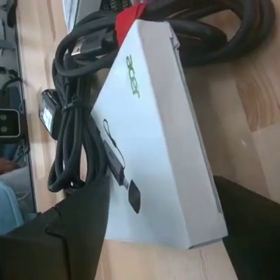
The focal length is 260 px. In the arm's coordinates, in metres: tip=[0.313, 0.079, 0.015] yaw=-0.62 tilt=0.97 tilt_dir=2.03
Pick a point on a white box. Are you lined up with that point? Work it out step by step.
White box: at (158, 133)
Spot straight below the gripper: (162, 185)
Gap right in the image ≈ 0.017 m
Gap up in the image ≈ 0.021 m
Image right, in the arm's axes = (cos(yaw), sin(yaw)) = (cos(-0.62), sin(-0.62)) = (0.814, -0.581)
Image up, in the arm's axes = (-sin(yaw), cos(yaw)) = (0.581, 0.814)
Move = gap right × image right + gap up × image up = 0.017 × (0.814, -0.581) + 0.021 × (0.581, 0.814) = (0.026, 0.007) m
Goal = tip + move = (0.313, 0.079) + (0.026, 0.007) = (0.339, 0.086) m
Length of the move = √(0.026² + 0.007²) = 0.027 m
Lined up (within 0.02 m)? 0.027 ≥ 0.02, so no
